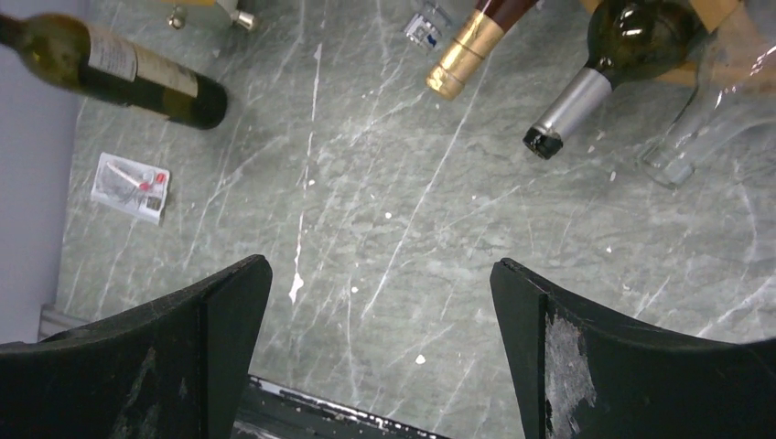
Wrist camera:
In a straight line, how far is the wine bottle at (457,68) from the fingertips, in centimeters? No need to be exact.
Measured at the fingertips, my distance to the wine bottle at (457,68) is 19 cm.

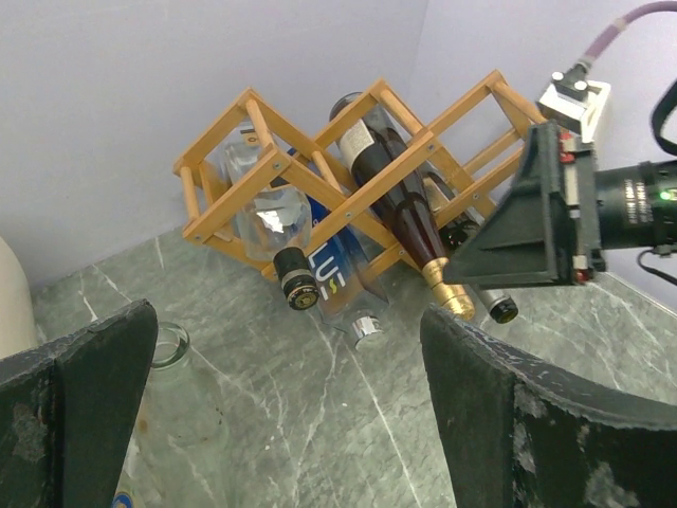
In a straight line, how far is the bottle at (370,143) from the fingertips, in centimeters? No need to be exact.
Measured at the fingertips, my distance to the bottle at (370,143) is 42 cm.

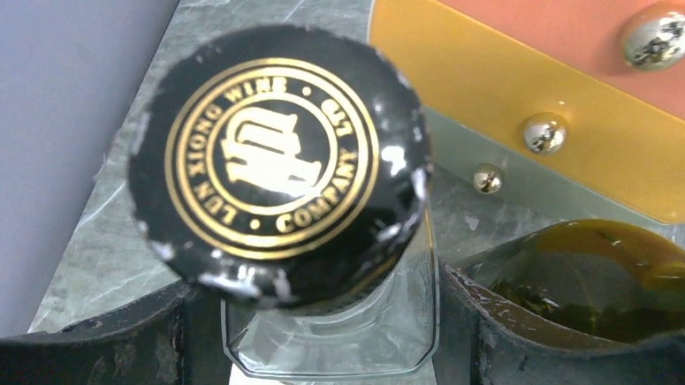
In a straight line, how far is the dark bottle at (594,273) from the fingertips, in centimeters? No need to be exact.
Measured at the fingertips, my distance to the dark bottle at (594,273) is 9 cm.

